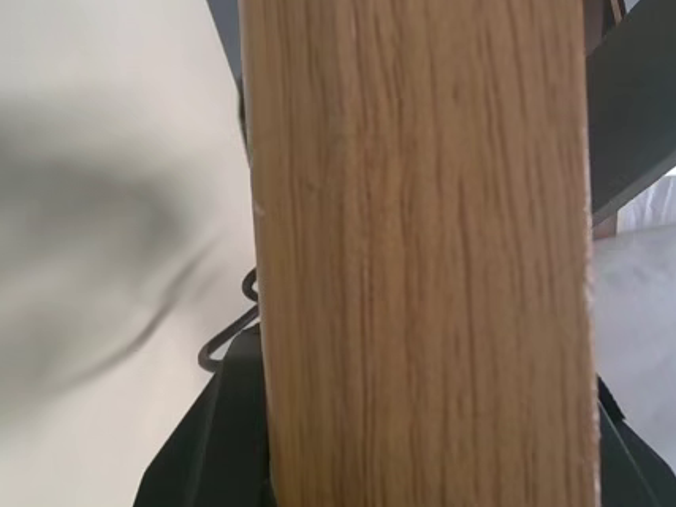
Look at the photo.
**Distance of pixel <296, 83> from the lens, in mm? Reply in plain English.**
It's roughly 60 millimetres from the lens.

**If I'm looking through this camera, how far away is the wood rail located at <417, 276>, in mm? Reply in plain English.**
I'd say 58 millimetres.

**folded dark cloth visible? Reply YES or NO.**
NO

